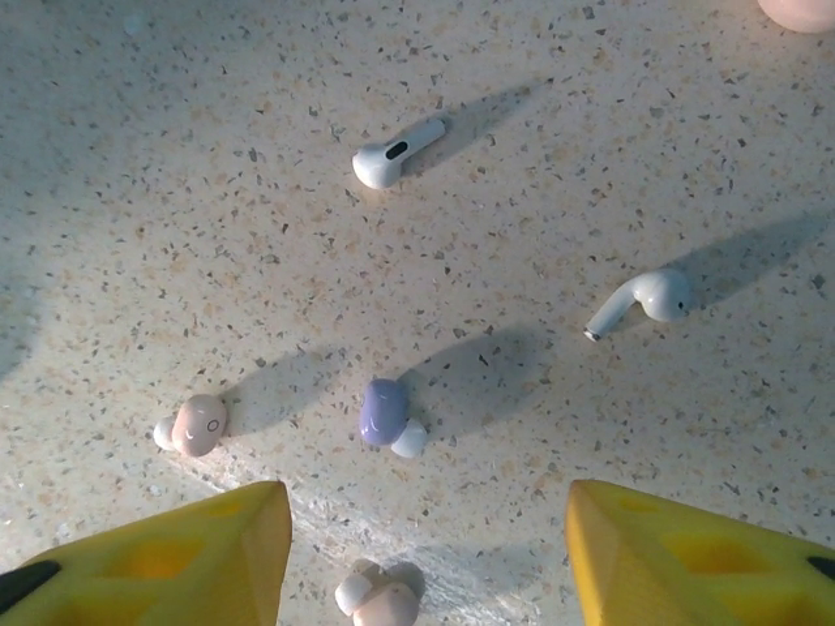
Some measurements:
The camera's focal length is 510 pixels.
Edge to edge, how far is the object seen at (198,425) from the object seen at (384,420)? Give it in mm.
50 mm
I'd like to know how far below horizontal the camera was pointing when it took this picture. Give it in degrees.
81°
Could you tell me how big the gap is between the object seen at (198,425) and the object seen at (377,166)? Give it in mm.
88 mm
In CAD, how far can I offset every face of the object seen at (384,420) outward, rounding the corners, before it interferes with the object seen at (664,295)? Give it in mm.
59 mm
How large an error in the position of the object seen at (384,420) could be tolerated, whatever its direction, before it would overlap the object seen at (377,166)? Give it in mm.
62 mm
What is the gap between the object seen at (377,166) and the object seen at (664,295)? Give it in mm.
75 mm
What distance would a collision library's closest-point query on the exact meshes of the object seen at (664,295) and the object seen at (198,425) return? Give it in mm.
122 mm
